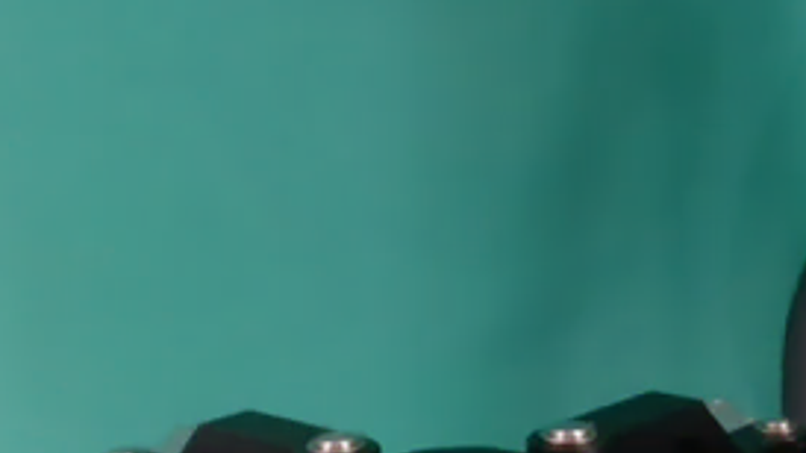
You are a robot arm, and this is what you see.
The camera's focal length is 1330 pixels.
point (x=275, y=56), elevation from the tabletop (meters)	0.000
